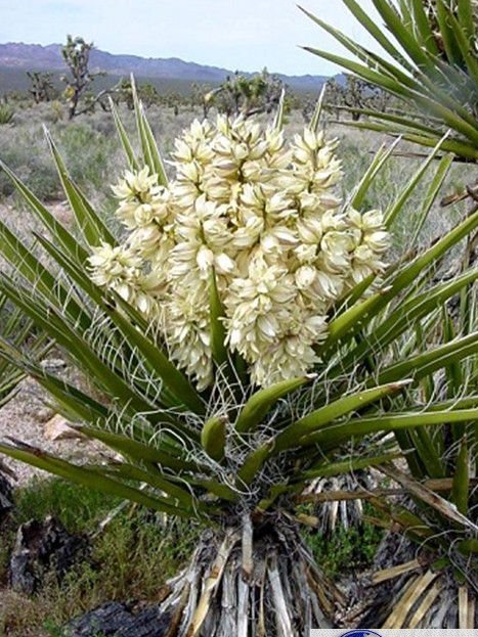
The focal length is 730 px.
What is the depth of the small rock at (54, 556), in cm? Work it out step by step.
Edge pixels: (11, 554), (87, 553)
Physical size ≈ 28.8 cm
Size in pixels = √((87 - 11)² + (554 - 553)²) = 76 px
Depth = focal length × physical size / size in pixels = 730 × 28.8 / 76 = 276.6 cm
